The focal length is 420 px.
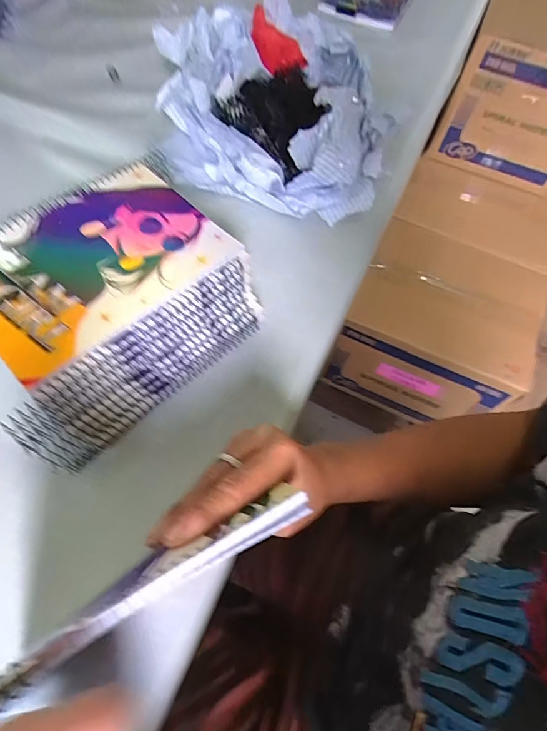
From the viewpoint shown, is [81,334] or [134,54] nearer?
[81,334]

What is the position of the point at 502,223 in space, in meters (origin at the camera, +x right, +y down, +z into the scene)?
(0.572, -0.355, 1.056)

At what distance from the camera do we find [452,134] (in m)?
1.037

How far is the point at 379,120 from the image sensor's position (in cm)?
48.3

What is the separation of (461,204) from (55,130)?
91.4 cm

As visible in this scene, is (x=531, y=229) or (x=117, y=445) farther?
(x=531, y=229)

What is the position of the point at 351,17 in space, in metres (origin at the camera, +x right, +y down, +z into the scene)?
(0.142, -0.637, 0.762)

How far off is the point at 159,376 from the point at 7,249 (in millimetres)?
154

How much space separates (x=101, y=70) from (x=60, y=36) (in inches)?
6.60

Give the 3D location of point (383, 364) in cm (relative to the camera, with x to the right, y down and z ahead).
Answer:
(24.6, -0.3, 94.4)

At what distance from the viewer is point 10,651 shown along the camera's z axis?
0.282 metres

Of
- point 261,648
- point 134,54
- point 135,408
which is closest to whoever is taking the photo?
point 135,408

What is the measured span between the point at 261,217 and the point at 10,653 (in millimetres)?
462

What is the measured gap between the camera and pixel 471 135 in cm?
102.5

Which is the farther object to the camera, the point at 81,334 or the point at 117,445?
the point at 117,445

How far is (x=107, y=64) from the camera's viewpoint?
632 mm

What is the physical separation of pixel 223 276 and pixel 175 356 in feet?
0.262

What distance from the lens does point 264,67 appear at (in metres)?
0.524

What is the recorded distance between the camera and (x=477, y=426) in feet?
1.124

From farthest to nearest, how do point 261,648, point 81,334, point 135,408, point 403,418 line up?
1. point 403,418
2. point 261,648
3. point 135,408
4. point 81,334

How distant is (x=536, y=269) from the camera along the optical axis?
1171mm

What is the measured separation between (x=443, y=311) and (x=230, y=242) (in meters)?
0.662

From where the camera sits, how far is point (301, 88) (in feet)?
1.652
